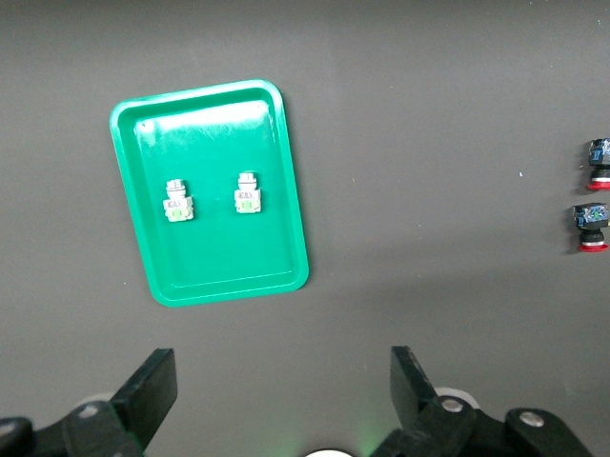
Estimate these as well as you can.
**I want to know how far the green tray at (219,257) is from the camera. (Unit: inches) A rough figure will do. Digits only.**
24

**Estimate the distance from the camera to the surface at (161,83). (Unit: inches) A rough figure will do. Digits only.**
22

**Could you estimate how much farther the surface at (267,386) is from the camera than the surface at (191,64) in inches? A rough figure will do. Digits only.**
4

